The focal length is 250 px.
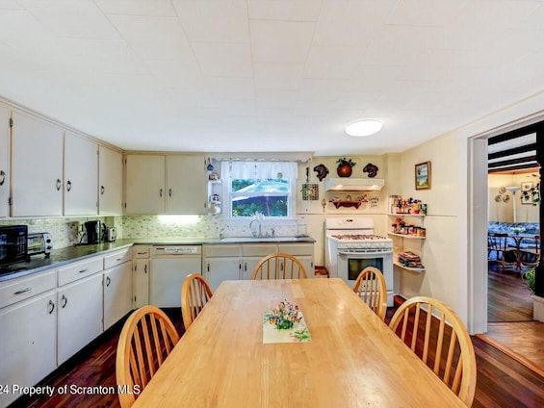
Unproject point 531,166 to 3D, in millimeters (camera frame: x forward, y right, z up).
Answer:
(5689, 6047, 861)

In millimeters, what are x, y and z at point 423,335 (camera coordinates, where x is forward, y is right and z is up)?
(2550, 1552, -1346)

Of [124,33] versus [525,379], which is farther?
[525,379]

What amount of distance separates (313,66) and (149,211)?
3.00 meters

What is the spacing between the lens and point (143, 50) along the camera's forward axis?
1362mm

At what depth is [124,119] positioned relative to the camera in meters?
2.39

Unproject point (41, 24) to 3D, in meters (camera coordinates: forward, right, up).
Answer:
(1.19, -1.04, 0.81)

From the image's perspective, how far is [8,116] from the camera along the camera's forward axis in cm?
201

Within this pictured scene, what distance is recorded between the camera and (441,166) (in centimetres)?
289

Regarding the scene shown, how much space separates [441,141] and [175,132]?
9.81ft

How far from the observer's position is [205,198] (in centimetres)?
362

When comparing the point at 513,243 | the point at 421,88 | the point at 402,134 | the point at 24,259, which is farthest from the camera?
the point at 513,243

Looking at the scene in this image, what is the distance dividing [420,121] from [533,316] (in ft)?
8.86

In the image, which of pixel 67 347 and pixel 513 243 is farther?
pixel 513 243

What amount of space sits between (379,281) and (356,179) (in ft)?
7.12

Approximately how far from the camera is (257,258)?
3333mm

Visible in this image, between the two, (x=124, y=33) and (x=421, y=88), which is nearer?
(x=124, y=33)

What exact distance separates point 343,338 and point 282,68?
4.85 ft

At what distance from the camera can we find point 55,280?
208cm

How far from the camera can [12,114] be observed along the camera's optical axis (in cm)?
204

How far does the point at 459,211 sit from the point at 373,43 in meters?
2.14

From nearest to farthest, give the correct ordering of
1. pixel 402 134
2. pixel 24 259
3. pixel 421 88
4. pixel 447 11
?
pixel 447 11, pixel 421 88, pixel 24 259, pixel 402 134

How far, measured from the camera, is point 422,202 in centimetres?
323
